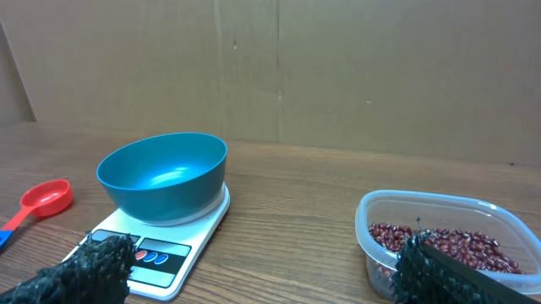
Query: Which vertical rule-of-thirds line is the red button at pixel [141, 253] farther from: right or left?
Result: right
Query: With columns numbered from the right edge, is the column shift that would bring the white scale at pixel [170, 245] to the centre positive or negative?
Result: negative
